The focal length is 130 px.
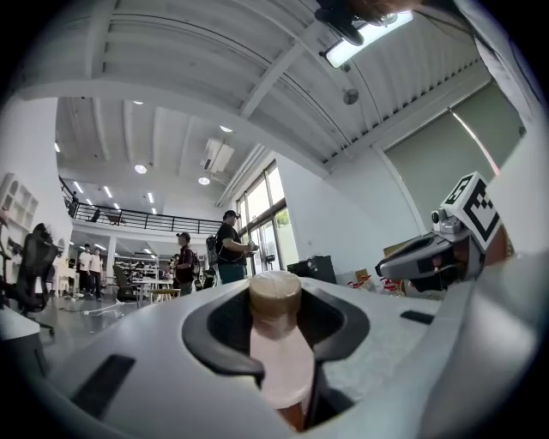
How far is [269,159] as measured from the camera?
4933 millimetres

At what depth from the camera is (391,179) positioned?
5.408ft

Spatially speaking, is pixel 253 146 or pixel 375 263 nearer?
pixel 375 263

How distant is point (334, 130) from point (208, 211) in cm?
701.7

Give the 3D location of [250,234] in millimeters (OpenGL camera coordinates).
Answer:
(-1020, -721, -5499)

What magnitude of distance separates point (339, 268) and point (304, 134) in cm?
244.1

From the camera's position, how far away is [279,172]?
3.85 meters

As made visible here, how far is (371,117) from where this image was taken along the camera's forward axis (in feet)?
5.06

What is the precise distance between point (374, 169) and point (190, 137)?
240.12 inches

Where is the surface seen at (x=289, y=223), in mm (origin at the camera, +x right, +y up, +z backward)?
(478, -167, -3876)

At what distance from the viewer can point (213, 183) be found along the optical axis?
22.062 ft

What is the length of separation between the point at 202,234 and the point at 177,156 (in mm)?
4002

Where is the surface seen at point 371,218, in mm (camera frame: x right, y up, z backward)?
(1648, -6, -1871)

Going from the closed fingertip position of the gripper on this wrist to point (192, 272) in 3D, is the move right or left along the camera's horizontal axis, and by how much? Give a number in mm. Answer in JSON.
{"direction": "left", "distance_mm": 1385}

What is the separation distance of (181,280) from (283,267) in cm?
276.6

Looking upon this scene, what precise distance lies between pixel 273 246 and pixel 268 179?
259.1 centimetres

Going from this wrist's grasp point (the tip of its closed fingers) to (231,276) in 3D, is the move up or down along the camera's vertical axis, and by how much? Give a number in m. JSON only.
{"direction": "down", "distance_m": 0.725}

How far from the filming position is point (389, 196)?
1.68 m

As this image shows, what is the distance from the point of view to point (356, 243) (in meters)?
2.02

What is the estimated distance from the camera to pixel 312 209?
9.222 ft

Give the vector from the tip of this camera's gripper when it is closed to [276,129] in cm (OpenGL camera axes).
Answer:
(3.5, 135.2, -156.2)

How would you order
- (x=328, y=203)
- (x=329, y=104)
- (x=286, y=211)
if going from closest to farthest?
(x=329, y=104) < (x=328, y=203) < (x=286, y=211)

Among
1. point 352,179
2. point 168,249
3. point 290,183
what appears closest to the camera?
point 352,179

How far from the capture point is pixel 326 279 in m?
1.76

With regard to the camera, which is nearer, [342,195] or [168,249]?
[342,195]

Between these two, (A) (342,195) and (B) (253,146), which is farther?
(B) (253,146)

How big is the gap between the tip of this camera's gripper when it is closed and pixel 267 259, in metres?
2.78
